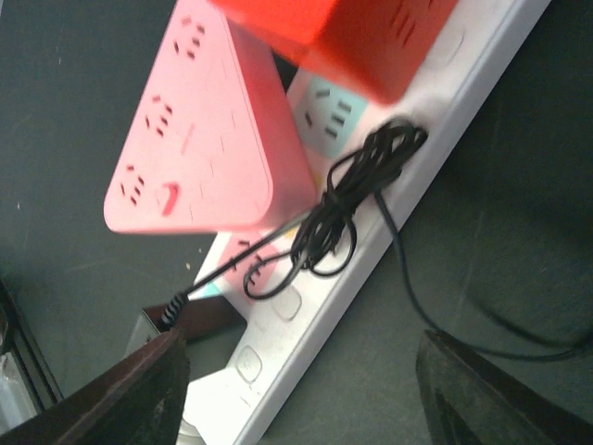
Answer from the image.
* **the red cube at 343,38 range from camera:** 4 inches
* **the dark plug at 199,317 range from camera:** 7 inches
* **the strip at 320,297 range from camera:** 6 inches
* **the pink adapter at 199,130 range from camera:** 7 inches
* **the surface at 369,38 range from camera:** 4 inches
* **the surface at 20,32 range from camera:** 20 inches
